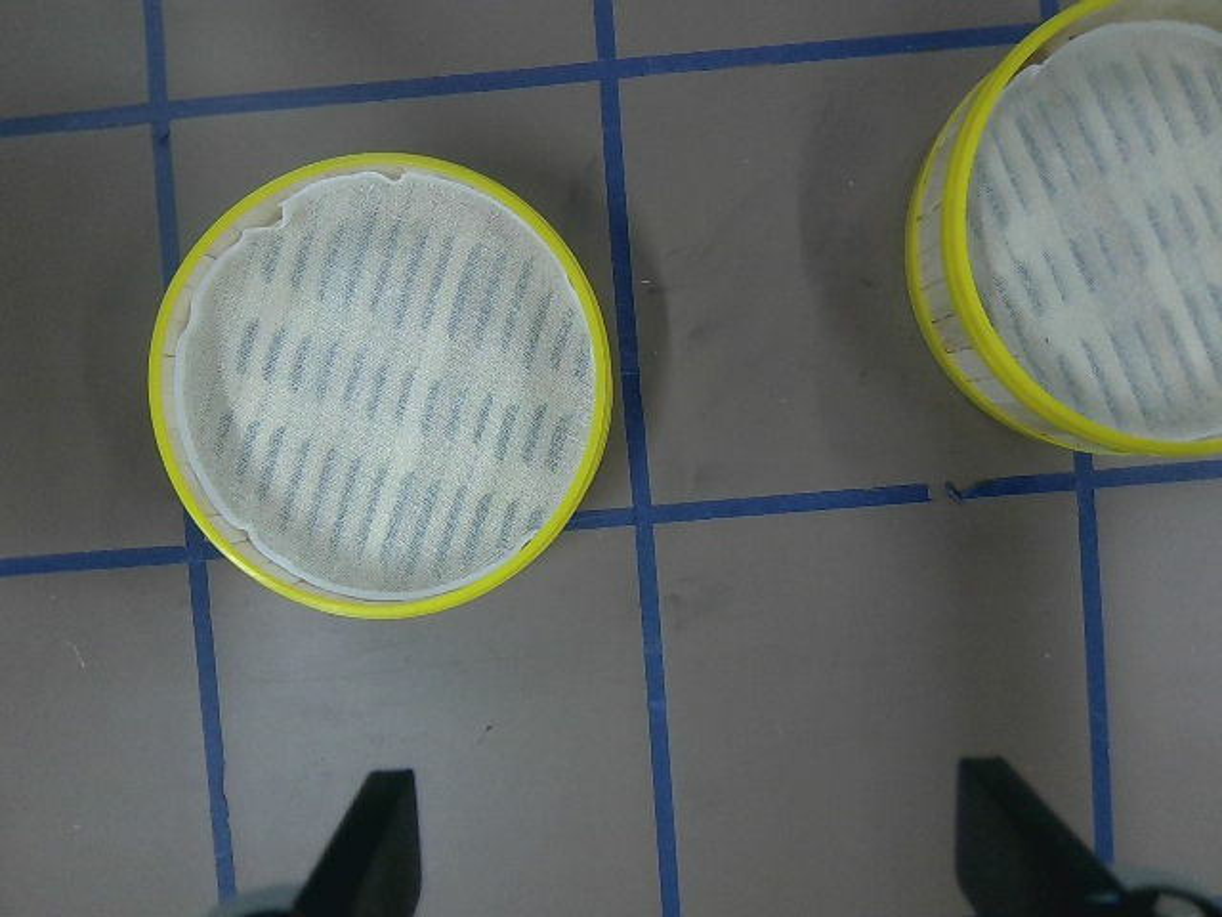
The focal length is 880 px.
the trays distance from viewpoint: 44.4 cm
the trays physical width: 21.7 cm
